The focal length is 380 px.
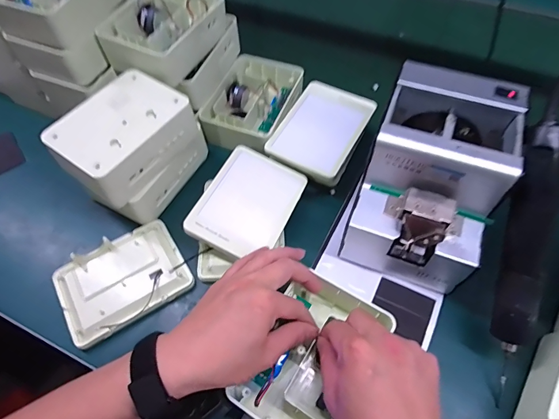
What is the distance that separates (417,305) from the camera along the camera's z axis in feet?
1.339

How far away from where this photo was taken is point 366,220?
0.379 m

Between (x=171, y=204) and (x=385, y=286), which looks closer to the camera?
(x=385, y=286)

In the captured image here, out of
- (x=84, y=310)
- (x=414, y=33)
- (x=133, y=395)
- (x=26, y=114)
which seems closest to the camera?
(x=133, y=395)

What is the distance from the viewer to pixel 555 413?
0.311m

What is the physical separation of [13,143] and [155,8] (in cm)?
28.6

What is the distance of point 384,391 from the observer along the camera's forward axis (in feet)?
0.872

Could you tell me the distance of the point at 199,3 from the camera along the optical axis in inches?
19.15

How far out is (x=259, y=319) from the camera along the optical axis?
0.300 m

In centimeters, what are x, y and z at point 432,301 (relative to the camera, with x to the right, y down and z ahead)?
(16.4, 9.9, 40.9)

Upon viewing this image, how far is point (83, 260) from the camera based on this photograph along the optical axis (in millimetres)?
426

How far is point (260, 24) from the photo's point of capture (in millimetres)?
946

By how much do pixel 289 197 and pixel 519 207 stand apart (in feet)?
0.760

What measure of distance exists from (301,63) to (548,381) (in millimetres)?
883

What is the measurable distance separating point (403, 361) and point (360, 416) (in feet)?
0.164

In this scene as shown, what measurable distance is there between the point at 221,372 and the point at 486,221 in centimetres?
28.1

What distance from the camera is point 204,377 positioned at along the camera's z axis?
28.4 cm

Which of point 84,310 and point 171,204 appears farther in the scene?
point 171,204

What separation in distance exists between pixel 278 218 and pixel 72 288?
0.242 m

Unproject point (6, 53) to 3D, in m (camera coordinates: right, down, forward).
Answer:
(-0.343, -0.196, 0.464)

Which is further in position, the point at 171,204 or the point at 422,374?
the point at 171,204

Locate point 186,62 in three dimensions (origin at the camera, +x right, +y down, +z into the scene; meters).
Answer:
(-0.115, -0.180, 0.460)

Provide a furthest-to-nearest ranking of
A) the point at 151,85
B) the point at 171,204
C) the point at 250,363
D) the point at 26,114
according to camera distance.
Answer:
1. the point at 26,114
2. the point at 171,204
3. the point at 151,85
4. the point at 250,363
